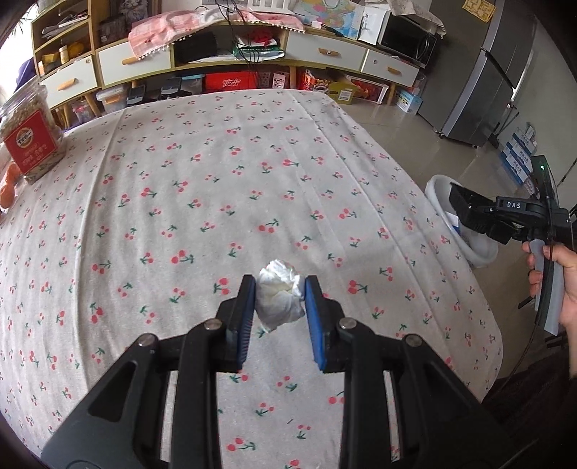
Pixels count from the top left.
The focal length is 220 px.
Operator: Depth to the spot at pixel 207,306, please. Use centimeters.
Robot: 14.8 centimeters.
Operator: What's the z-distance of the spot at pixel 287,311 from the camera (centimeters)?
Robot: 10.7 centimeters.
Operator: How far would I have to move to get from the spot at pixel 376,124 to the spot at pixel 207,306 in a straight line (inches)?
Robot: 48.7 inches.
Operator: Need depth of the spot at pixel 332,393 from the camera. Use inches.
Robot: 4.8 inches.
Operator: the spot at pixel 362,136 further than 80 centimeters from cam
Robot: No.
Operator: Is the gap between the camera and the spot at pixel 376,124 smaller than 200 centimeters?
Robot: Yes.
